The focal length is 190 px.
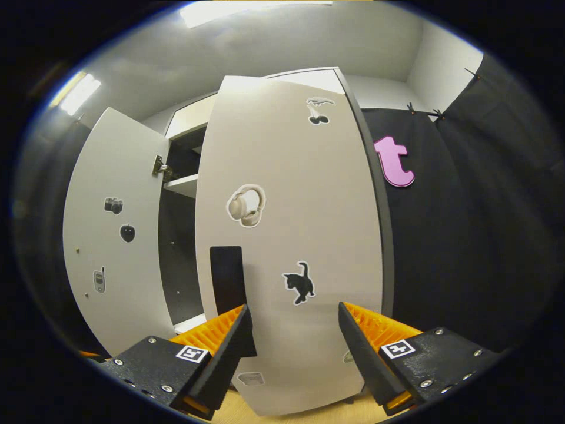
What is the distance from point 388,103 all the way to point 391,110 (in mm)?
758

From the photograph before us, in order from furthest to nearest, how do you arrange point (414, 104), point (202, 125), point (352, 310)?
point (414, 104) → point (202, 125) → point (352, 310)

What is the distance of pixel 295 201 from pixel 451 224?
2.581 ft

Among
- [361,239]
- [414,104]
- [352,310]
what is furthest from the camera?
[414,104]

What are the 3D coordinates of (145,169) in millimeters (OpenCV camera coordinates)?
(-347, -122, 370)

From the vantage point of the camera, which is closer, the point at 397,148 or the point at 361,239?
the point at 361,239

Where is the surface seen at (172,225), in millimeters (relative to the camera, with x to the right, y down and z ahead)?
(-317, 43, 471)

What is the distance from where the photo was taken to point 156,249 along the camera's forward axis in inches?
15.50

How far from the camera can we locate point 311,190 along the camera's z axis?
266 millimetres

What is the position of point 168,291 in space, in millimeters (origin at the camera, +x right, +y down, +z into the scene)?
(-315, 243, 402)

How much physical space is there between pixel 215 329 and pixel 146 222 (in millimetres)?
400

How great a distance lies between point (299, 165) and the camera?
27.2 centimetres

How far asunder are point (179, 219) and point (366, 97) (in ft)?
6.053

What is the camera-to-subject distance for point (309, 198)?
264mm

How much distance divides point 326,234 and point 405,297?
0.671 m

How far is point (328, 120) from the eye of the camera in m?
0.297

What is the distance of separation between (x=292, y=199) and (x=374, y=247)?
14.5 centimetres

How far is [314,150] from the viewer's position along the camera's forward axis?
0.280 m

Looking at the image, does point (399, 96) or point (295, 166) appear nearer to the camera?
point (295, 166)

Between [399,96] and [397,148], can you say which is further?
[399,96]

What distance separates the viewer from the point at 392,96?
1.261 m

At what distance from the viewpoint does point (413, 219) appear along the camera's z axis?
2.160ft

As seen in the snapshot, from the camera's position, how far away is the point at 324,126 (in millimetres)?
292
